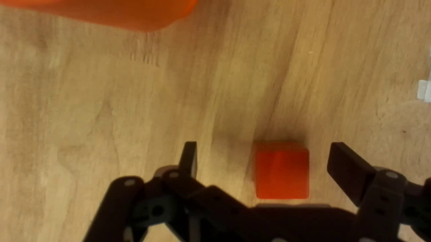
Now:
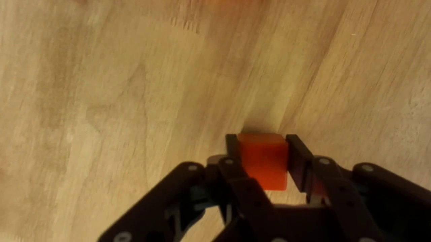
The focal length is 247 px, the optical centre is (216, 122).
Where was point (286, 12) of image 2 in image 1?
[242, 37]
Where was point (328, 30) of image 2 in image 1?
[285, 50]
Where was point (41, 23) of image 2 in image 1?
[4, 71]
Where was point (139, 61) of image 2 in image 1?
[104, 99]
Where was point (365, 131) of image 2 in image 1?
hidden
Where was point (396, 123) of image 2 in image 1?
[367, 135]
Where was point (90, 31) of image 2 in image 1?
[53, 75]
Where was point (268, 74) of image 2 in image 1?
[232, 99]
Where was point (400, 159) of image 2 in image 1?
hidden
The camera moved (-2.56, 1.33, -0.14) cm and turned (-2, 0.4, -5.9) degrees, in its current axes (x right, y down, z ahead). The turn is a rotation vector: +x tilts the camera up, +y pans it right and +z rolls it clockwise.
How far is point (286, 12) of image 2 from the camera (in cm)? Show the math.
In image 1: (242, 37)
Lens distortion: small
Without the rotation = (242, 37) rotated by (2, -0.4, 5.9) degrees = (250, 30)
Disparity in x = 250 − 286 = -36 px
Pixels from centre = 250 − 216 = 34 px
Depth = (focal length × move right − pixels from centre × move ahead) / disparity = (247 × (-2.56) − 34 × (-0.14)) / (-36) = (-632.32 − (-4.76)) / (-36) = -627.56 / (-36) = 17.4 cm
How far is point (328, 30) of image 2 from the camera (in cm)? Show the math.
In image 1: (285, 50)
Lens distortion: small
Without the rotation = (285, 50) rotated by (2, -0.4, 5.9) degrees = (291, 48)
Disparity in x = 291 − 328 = -37 px
Pixels from centre = 291 − 216 = 75 px
Depth = (focal length × move right − pixels from centre × move ahead) / disparity = (247 × (-2.56) − 75 × (-0.14)) / (-37) = (-632.32 − (-10.5)) / (-37) = -621.82 / (-37) = 16.8 cm
